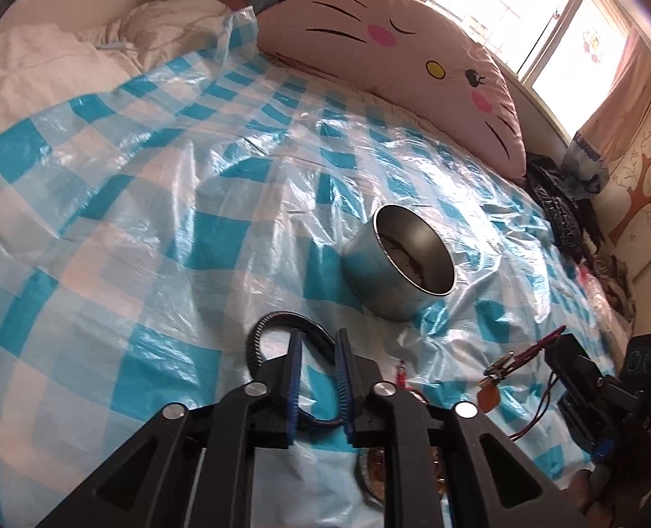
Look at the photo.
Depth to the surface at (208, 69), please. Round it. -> About 36cm
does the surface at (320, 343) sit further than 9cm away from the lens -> Yes
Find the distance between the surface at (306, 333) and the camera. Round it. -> About 18cm
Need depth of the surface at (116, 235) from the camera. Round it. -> About 14cm
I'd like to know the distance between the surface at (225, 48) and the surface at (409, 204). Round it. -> About 47cm
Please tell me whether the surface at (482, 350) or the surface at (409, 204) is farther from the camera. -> The surface at (409, 204)
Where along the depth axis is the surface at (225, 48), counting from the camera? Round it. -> About 38cm
